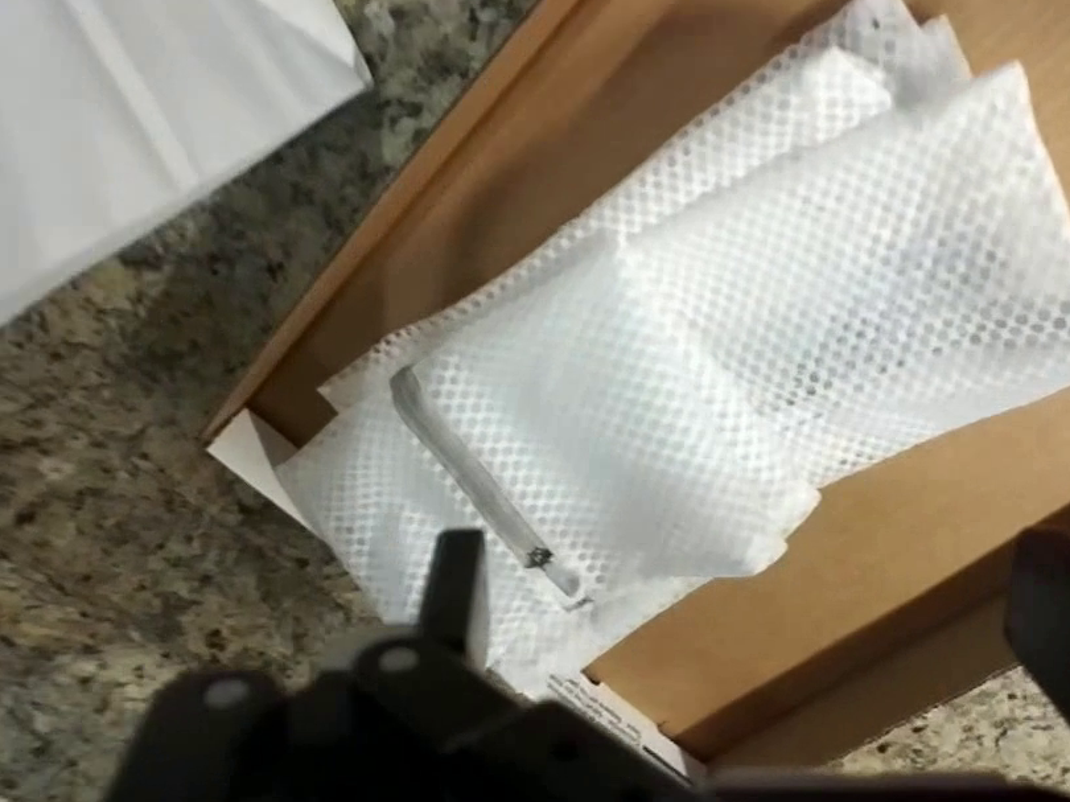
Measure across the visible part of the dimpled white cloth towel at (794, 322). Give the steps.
Real size ≈ 32.7 cm
Opposite edges: (387, 618), (1041, 143)
Apparent size = √((1041 − 387)² + (618 − 143)²) = 808 px
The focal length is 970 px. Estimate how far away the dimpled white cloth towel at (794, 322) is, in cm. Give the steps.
Distance from the camera = focal length × real size / apparent size = 970 × 32.7 / 808 = 39.3 cm
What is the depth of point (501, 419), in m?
0.409
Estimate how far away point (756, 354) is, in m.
0.387
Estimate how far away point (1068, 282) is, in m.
0.336
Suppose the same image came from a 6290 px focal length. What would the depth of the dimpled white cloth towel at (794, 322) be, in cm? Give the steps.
Distance from the camera = focal length × real size / apparent size = 6290 × 32.7 / 808 = 254.6 cm
